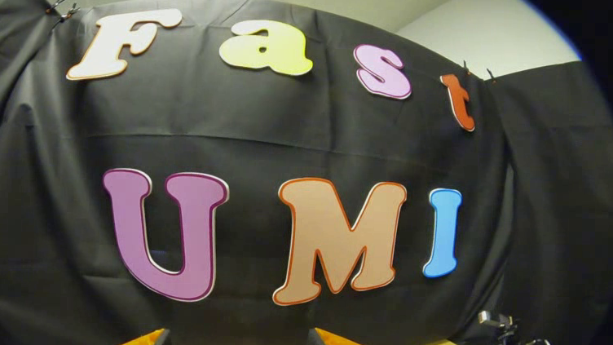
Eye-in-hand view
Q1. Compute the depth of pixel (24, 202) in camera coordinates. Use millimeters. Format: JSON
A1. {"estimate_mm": 321}

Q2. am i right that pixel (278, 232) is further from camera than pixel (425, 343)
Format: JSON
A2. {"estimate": false}

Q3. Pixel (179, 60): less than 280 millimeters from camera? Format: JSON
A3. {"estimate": false}

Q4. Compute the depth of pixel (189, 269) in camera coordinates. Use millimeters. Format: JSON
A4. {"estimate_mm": 451}

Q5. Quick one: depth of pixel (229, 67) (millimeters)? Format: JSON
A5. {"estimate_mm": 591}

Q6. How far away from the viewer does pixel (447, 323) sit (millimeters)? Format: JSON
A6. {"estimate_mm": 691}

